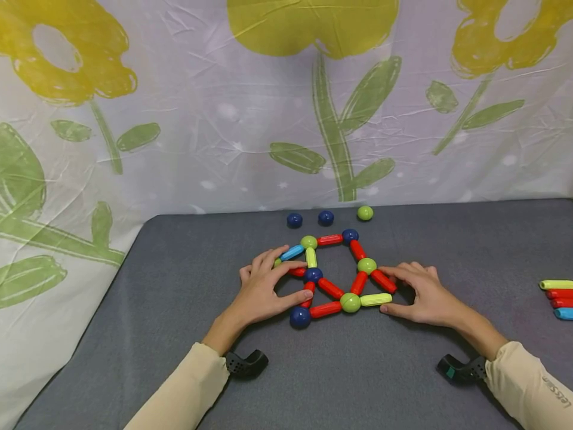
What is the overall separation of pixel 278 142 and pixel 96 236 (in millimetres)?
397

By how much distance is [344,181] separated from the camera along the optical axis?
627 millimetres

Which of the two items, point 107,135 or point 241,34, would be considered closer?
point 241,34

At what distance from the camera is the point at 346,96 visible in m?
0.456

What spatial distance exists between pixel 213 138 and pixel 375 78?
29.5cm

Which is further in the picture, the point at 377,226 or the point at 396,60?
the point at 377,226

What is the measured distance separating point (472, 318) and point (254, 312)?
0.317 m

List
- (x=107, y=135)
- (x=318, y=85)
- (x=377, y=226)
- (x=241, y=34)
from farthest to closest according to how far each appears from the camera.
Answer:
1. (x=377, y=226)
2. (x=107, y=135)
3. (x=318, y=85)
4. (x=241, y=34)

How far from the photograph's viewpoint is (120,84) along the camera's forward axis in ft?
1.526

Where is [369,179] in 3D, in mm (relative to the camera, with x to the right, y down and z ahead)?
(181, -86, 616)

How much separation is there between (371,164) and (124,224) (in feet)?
1.794

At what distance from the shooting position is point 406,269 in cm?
48.1

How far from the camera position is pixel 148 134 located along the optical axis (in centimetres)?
54.6

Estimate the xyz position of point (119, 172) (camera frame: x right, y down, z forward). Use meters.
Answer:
(-0.325, -0.093, 0.600)

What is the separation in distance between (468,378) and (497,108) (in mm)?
472

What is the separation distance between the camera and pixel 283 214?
0.690 meters

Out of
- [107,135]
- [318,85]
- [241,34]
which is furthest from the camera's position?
[107,135]

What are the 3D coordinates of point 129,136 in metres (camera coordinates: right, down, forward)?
(-0.279, -0.155, 0.547)

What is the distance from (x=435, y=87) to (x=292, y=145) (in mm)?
258

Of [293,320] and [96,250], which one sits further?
[96,250]

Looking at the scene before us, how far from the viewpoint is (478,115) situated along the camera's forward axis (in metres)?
0.480

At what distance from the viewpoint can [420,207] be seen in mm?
653

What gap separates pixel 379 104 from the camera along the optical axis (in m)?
0.480
